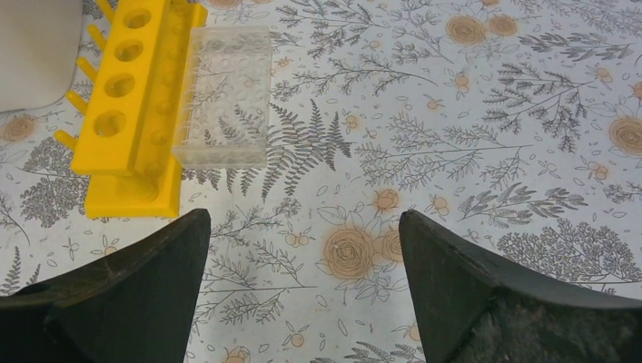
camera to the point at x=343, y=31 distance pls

41.0 cm

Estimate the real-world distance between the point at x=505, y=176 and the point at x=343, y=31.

21.5 cm

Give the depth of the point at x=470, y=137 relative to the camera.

36.2 cm

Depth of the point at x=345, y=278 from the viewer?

31.4 cm

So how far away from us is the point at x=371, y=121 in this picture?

36.8 cm

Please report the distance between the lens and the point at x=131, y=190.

30.3 cm

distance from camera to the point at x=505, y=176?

34.8 cm

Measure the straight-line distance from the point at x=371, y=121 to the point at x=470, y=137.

9.1 cm

